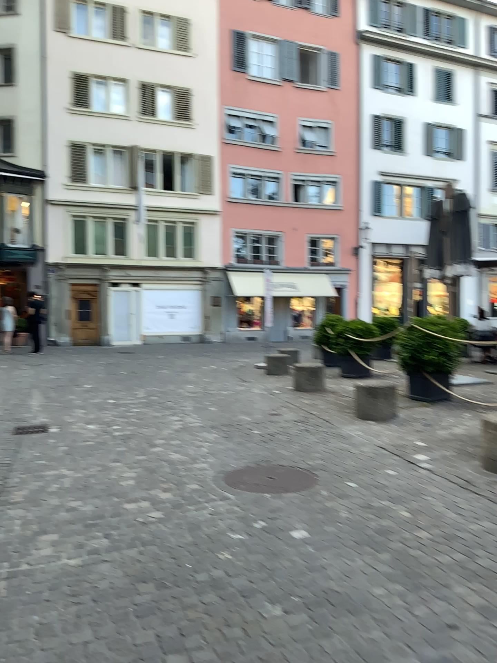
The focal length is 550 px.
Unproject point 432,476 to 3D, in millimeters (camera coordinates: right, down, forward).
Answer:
(1494, 1230, 4473)

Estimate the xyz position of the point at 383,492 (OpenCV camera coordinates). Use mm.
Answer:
(998, 1235, 4074)

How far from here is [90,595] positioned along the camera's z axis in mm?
2605

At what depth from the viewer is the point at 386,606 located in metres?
2.44

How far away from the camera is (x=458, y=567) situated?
2.81m

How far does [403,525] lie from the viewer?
341 cm

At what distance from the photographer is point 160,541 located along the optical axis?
126 inches

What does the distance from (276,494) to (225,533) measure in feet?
2.40

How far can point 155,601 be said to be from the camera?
8.36 feet

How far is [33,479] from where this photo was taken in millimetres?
4527

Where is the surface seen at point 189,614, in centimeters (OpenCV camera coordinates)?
(-26, 127, 243)

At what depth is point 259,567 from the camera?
111 inches

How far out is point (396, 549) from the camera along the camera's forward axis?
120 inches

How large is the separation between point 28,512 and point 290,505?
179cm
